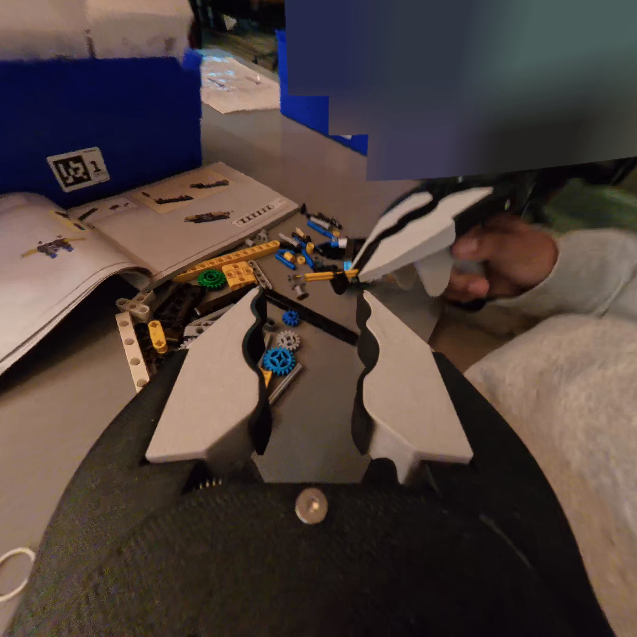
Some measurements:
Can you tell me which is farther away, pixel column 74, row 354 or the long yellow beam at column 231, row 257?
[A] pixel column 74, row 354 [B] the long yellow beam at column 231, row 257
[B]

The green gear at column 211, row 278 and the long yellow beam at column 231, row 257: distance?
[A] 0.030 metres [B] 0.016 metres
[A]

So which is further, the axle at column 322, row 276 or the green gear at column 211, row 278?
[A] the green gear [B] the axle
[A]

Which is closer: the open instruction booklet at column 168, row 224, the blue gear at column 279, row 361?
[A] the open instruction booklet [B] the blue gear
[B]

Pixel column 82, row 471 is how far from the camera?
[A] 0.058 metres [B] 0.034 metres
[A]

